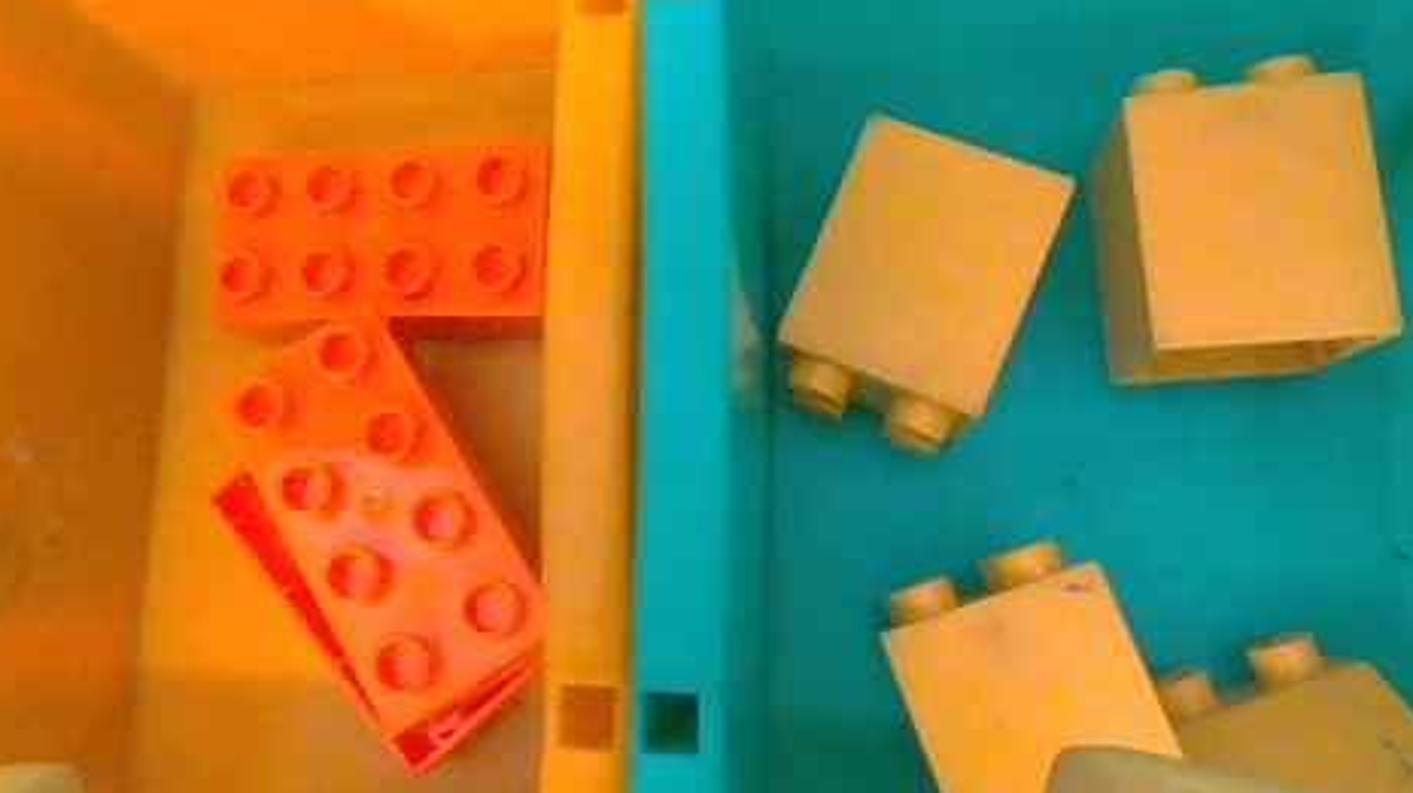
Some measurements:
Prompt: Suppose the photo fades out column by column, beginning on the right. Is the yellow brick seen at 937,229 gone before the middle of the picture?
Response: yes

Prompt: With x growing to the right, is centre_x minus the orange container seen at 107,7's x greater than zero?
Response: yes

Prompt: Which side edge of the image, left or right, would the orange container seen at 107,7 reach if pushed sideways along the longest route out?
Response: right

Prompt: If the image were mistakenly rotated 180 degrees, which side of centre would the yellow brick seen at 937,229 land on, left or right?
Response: left

